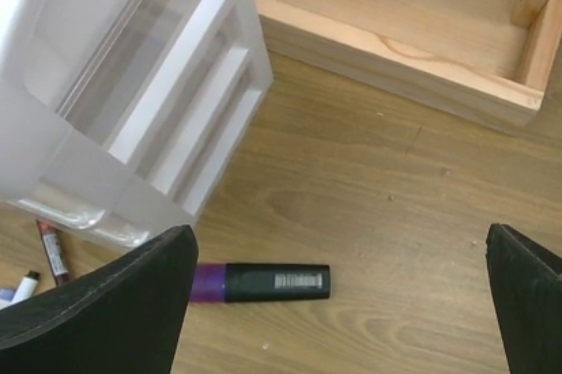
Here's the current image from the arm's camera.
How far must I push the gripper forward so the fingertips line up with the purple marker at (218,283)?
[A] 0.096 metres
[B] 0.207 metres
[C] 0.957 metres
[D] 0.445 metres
[A] 0.096 metres
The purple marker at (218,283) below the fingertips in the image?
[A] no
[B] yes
[B] yes
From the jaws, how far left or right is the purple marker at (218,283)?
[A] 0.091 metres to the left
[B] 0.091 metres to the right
[A] 0.091 metres to the left
